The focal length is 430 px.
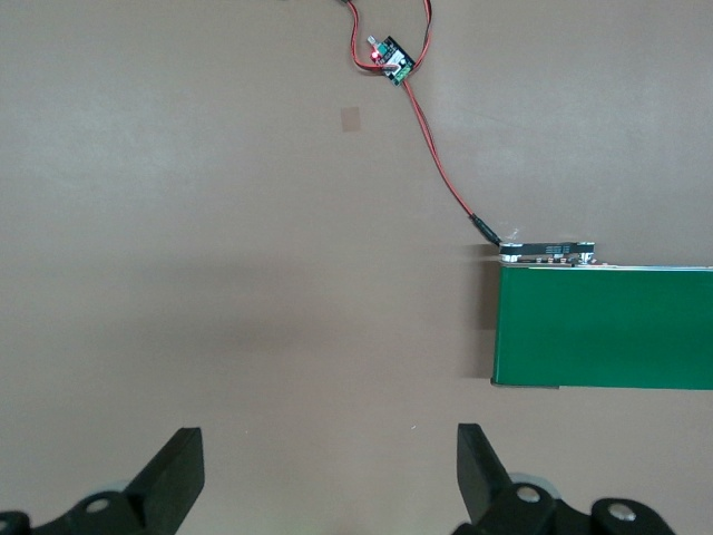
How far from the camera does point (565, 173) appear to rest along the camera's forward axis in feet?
1.805

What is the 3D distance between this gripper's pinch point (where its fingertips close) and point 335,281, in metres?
0.433

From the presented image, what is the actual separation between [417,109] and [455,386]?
379 mm

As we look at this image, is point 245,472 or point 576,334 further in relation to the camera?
point 245,472

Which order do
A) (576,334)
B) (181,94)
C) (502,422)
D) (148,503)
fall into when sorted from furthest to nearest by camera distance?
(502,422) → (181,94) → (576,334) → (148,503)

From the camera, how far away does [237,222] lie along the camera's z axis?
585 millimetres

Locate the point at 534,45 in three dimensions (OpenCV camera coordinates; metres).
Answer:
(0.213, -0.278, 0.523)

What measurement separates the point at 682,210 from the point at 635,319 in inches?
6.52

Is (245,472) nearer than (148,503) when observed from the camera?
No

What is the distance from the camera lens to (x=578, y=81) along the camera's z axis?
0.528 meters

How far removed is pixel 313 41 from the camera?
537mm

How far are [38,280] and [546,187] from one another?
0.717 m

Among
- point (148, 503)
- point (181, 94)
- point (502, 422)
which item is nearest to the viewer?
point (148, 503)

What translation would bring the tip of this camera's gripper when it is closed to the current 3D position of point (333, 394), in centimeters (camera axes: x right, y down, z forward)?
(-2.8, 11.4, 46.1)

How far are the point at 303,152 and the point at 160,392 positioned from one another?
16.18 inches

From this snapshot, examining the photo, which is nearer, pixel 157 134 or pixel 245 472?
pixel 157 134

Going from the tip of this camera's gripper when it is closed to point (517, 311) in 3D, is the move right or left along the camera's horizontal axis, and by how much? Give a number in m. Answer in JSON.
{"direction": "right", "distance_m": 0.200}

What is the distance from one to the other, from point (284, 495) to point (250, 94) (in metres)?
0.584

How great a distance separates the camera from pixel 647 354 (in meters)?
0.517

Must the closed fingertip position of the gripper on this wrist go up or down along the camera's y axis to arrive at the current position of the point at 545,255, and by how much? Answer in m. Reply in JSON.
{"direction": "up", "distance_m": 0.082}

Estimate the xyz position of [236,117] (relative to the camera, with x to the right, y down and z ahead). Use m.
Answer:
(-0.160, -0.201, 0.559)

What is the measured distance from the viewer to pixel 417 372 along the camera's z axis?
61.2cm

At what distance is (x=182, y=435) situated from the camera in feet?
0.473

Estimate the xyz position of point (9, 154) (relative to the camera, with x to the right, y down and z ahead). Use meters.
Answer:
(-0.478, -0.161, 0.584)

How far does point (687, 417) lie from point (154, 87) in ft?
2.804

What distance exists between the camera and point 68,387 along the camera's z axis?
64.6 cm

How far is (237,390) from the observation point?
2.074 feet
